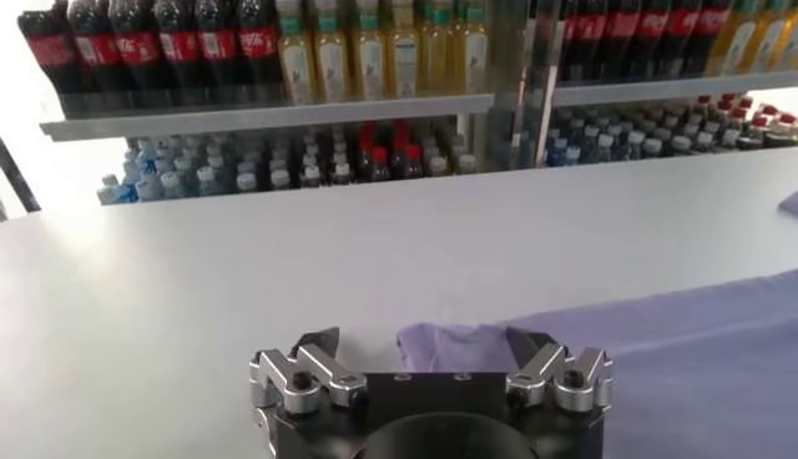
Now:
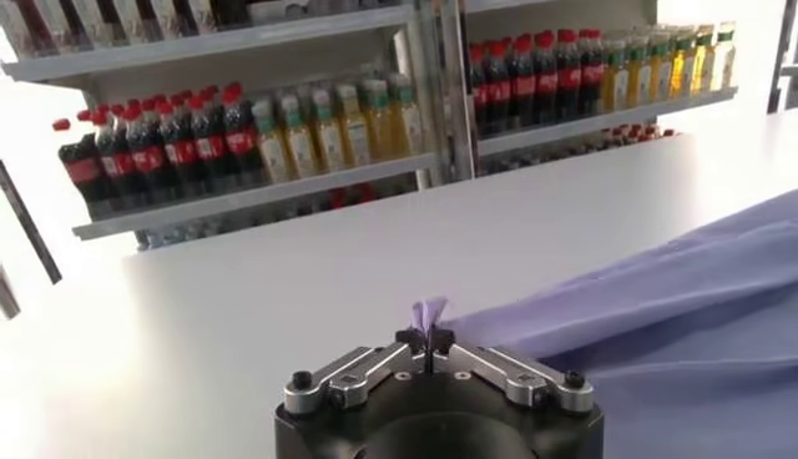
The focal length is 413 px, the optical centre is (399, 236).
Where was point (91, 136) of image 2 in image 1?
[63, 6]
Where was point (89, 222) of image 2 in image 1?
[62, 119]
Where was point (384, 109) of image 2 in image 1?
[444, 28]
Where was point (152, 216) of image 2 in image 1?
[143, 123]
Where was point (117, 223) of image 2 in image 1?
[99, 126]
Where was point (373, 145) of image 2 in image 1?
[422, 72]
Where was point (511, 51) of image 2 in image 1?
out of view
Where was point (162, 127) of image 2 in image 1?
[157, 8]
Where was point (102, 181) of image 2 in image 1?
[78, 69]
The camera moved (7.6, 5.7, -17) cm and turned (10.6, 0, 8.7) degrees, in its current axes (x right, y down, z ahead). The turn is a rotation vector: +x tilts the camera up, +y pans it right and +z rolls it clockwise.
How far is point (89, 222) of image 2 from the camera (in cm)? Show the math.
Match in image 1: (62, 119)
Lens distortion: small
Corrected for the turn = (62, 119) rotated by (-10.6, 0, -8.7) degrees = (62, 248)
Disparity in x = 62 - 89 = -27 px
Pixels from centre = 62 - 399 = -337 px
Depth = (focal length · move right - pixels from centre · move ahead) / disparity = (413 · 7.6 - (-337) · (-17)) / (-27) = (3138.8 - 5729) / (-27) = -2590.2 / (-27) = 95.9 cm
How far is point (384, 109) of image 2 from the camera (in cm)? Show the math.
Match in image 1: (444, 28)
Lens distortion: small
Corrected for the turn = (444, 28) rotated by (-10.6, 0, -8.7) degrees = (417, 112)
Disparity in x = 417 - 384 = 33 px
Pixels from centre = 417 - 399 = 18 px
Depth = (focal length · move right - pixels from centre · move ahead) / disparity = (413 · 7.6 - 18 · (-17)) / 33 = (3138.8 - (-306)) / 33 = 3444.8 / 33 = 104.4 cm
